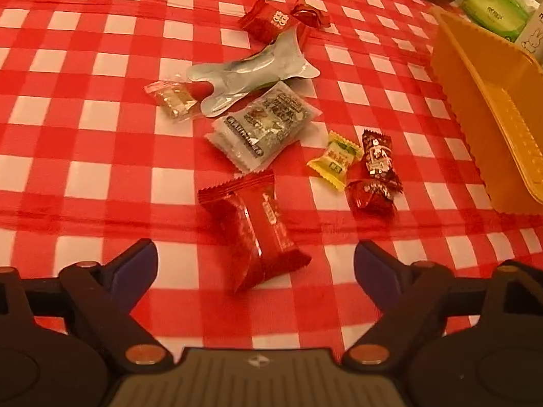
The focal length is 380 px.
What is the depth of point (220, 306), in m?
0.20
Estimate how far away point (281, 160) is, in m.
0.28
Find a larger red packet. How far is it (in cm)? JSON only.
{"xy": [258, 233], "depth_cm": 20.5}
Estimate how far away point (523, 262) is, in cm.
27.8
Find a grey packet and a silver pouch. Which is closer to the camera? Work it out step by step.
Grey packet: pixel (263, 126), depth ≈ 26.3 cm
Silver pouch: pixel (253, 74), depth ≈ 29.5 cm
Compare the depths: 26.3 < 29.5
Answer: grey packet
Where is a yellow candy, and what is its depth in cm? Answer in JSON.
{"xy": [334, 159], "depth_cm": 27.6}
